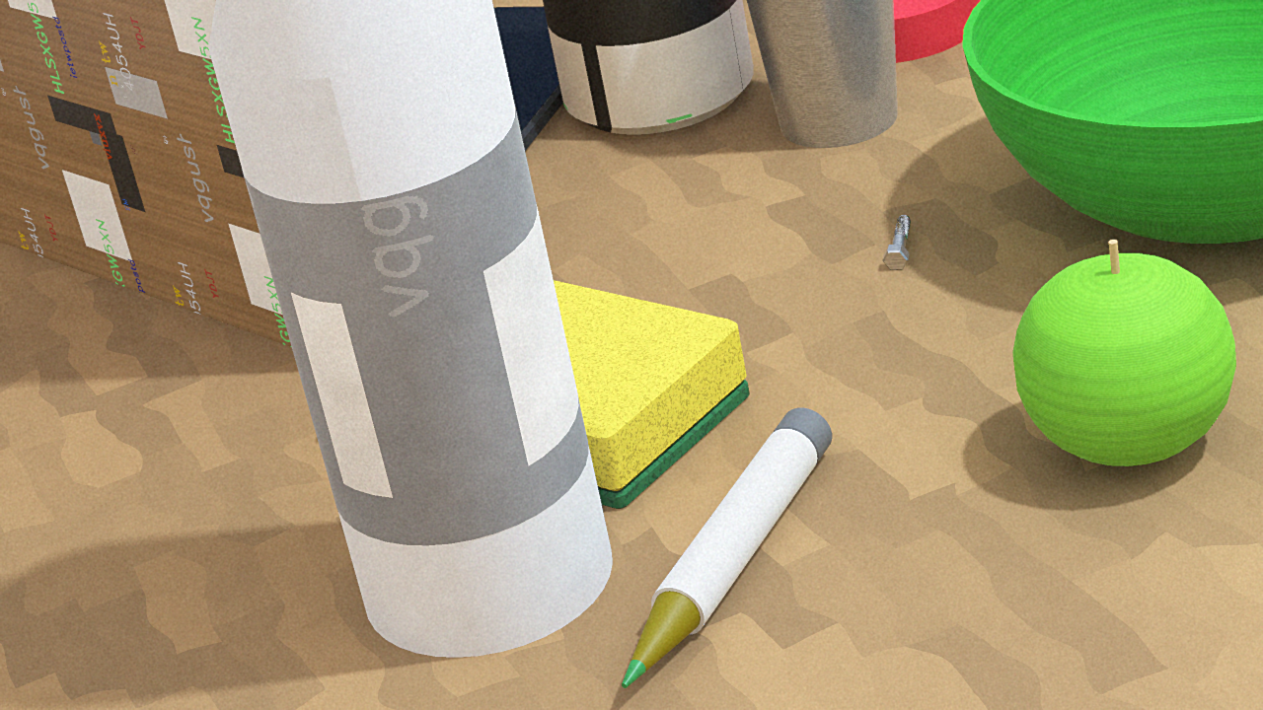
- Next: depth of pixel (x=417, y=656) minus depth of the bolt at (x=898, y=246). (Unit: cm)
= -14.3
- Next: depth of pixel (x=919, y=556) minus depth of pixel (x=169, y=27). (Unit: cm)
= -12.3
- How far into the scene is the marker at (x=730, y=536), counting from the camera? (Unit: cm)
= 75.3
